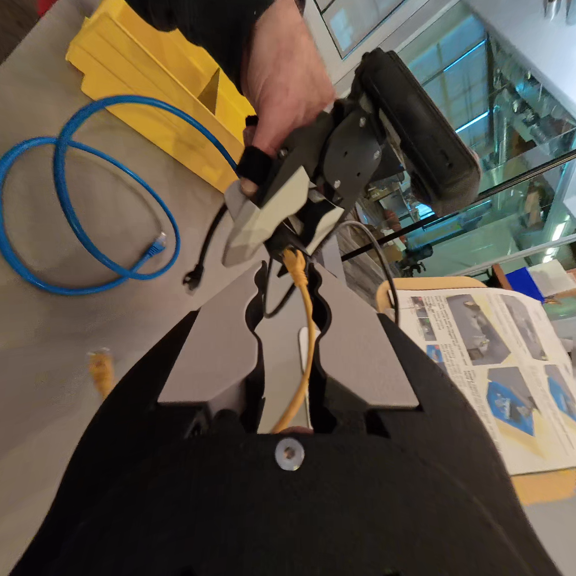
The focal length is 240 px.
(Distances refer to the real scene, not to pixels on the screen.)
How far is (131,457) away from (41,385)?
20.5cm

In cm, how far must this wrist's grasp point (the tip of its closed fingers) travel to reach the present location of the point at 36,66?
36.8

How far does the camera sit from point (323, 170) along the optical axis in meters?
0.171

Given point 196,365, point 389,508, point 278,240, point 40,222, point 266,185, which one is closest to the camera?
point 389,508

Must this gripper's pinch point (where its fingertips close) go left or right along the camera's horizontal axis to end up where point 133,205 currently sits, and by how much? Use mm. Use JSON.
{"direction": "left", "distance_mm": 189}

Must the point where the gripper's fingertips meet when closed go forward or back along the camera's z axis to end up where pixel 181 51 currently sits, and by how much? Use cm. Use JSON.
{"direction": "forward", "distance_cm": 25.4}

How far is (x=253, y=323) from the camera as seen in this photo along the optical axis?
0.101 meters

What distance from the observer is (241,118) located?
498 millimetres

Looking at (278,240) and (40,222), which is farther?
(40,222)

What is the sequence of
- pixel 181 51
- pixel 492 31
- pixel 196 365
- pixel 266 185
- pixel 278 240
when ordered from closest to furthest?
1. pixel 196 365
2. pixel 266 185
3. pixel 278 240
4. pixel 181 51
5. pixel 492 31

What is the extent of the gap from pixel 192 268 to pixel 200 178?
17.5 cm

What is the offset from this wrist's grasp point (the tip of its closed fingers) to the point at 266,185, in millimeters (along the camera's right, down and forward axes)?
(-15, -53, 7)

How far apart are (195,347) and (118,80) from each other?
1.211ft

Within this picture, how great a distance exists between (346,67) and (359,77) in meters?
5.654

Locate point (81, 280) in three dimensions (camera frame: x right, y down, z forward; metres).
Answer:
(-0.193, -0.007, 0.226)

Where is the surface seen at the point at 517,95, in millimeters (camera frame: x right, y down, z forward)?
(3607, -3032, 3801)

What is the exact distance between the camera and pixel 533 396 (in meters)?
0.382

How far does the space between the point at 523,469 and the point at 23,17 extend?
200.9cm

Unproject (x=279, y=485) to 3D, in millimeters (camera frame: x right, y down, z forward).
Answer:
(-2, 37, 45)

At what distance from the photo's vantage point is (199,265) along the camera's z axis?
231mm

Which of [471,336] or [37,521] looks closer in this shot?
[37,521]

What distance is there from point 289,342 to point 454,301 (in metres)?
0.311

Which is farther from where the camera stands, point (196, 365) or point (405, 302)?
point (405, 302)

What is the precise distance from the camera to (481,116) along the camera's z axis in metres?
4.935

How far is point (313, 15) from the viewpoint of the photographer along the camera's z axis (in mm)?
3655

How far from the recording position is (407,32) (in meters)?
3.726

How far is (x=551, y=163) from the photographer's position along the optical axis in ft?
4.561
